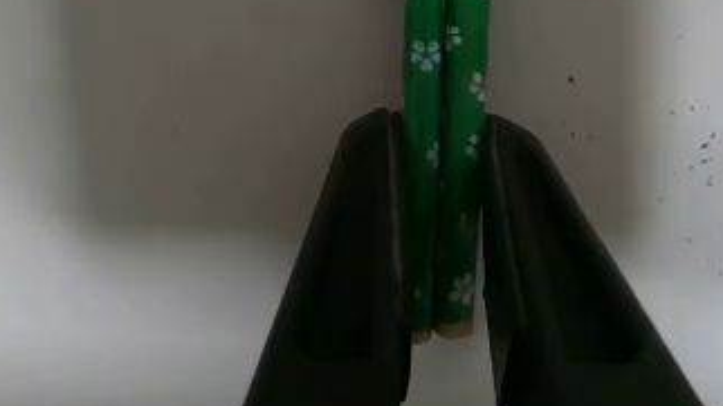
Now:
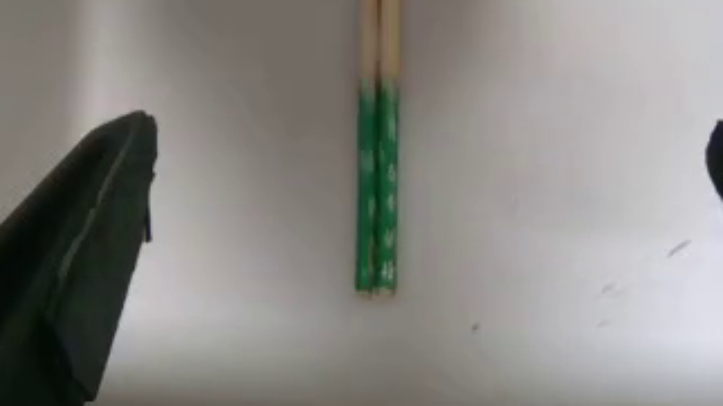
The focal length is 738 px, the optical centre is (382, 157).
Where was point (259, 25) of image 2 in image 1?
out of view
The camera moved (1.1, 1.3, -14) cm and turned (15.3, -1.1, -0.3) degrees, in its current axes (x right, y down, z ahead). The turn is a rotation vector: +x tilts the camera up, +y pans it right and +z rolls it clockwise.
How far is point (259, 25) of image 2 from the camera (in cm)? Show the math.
Match in image 1: out of view, so can't triangulate
Depth by eye ≈ 27.2 cm
